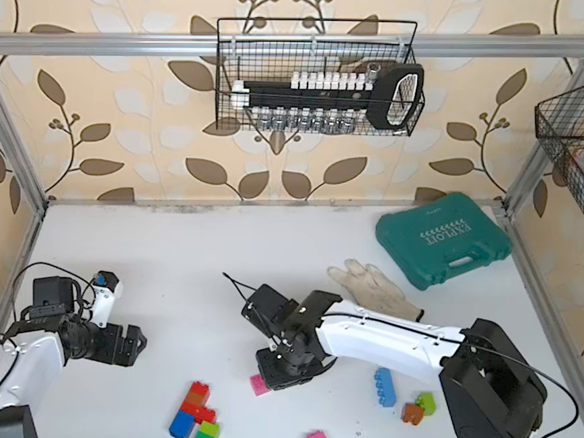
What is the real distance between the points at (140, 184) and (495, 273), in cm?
84.4
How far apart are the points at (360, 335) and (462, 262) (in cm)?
61.0
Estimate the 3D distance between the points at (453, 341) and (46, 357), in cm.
46.9
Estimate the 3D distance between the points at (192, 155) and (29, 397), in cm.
75.6
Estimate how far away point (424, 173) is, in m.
1.190
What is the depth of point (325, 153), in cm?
114.3
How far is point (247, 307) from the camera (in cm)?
75.5
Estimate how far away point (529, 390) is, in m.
0.524
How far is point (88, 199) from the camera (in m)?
1.272
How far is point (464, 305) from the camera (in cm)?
104.6
